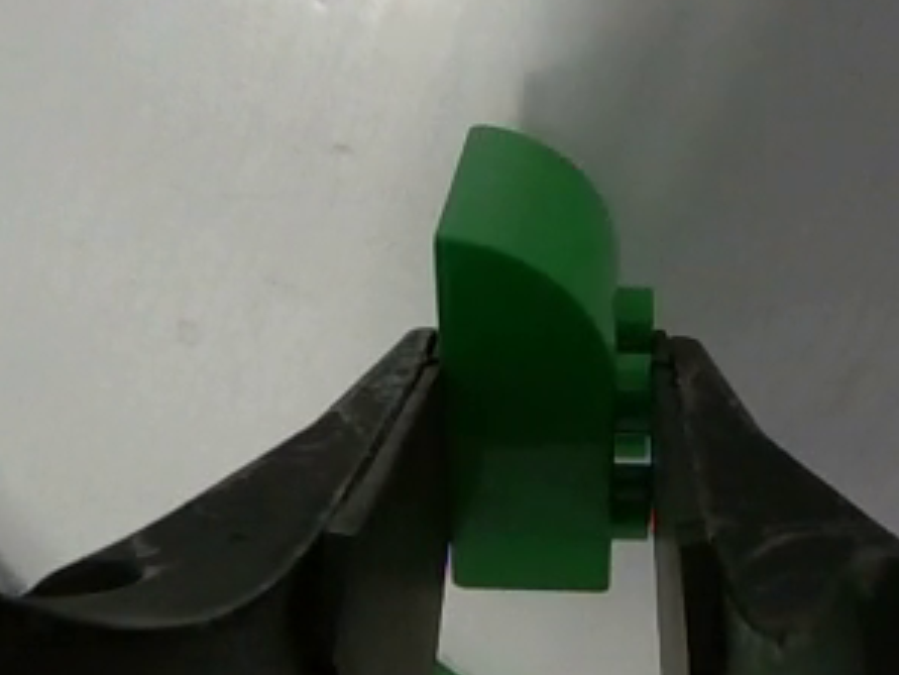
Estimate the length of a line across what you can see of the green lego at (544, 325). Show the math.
Actual size ≈ 5.5 cm
Edges: (544, 146), (544, 588)
Size in the image = 588 - 146 = 442 px
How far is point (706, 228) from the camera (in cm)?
17.2
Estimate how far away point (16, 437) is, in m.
0.194
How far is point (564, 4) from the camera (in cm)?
16.0
